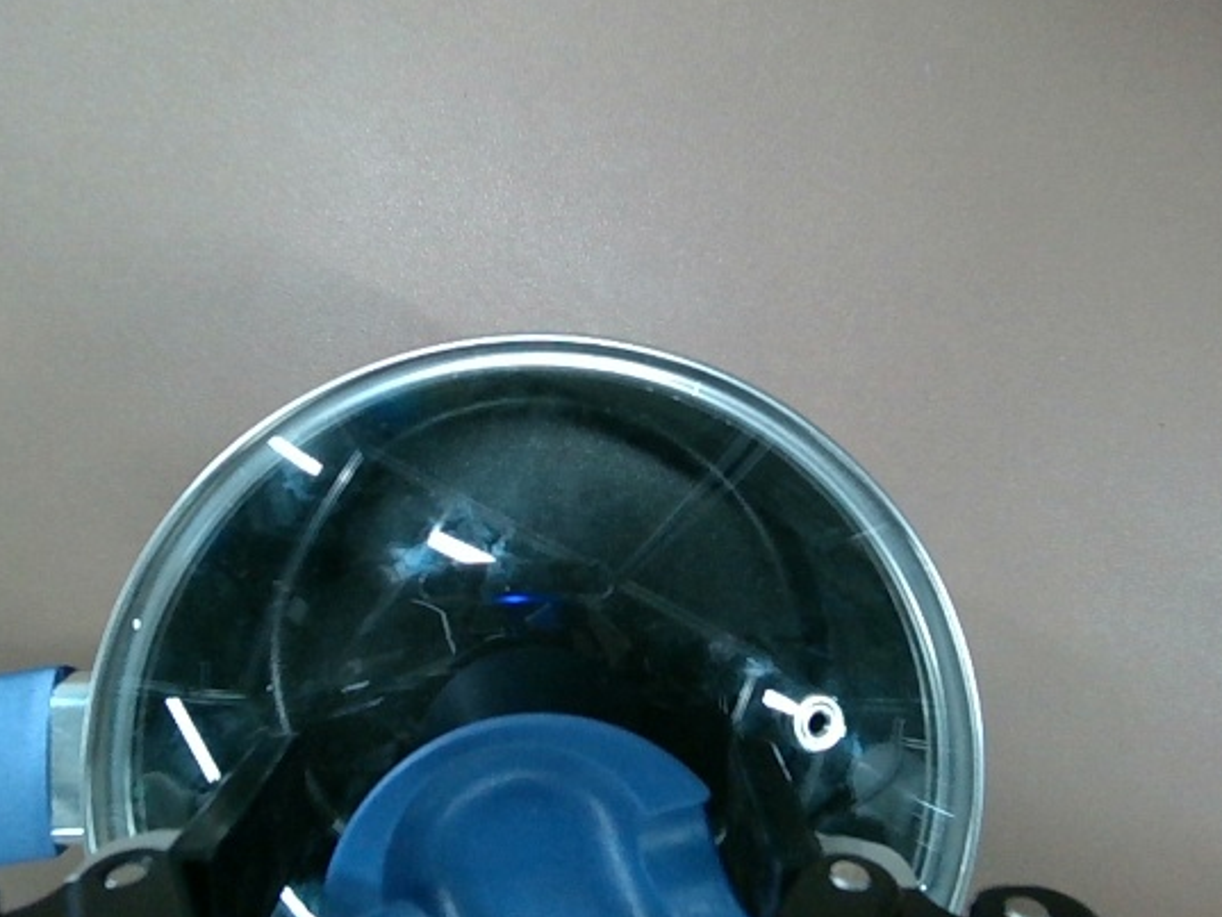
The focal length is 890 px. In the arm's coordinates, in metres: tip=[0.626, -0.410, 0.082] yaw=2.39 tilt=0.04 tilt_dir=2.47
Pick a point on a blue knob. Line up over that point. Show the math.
Blue knob: at (531, 847)
Where the gripper would land: (516, 768)
Error right in the image: about 0.003 m
Error up in the image: about 0.003 m
Image right, in the arm's axes = (cos(yaw), sin(yaw)) = (cos(2.39), sin(2.39)) = (-0.731, 0.683)
Image up, in the arm's axes = (-sin(yaw), cos(yaw)) = (-0.683, -0.731)
Move = error right * image right + error up * image up = 0.003 * (-0.731, 0.683) + 0.003 * (-0.683, -0.731) = (-0.004, 0.000) m
Goal = tip + move = (0.626, -0.410) + (-0.004, 0.000) = (0.622, -0.410) m
Distance to move = sqrt((-0.004)^2 + 0.000^2) = 0.004 m
Lined up to begin with (within 0.02 m)? 0.004 < 0.02, so yes
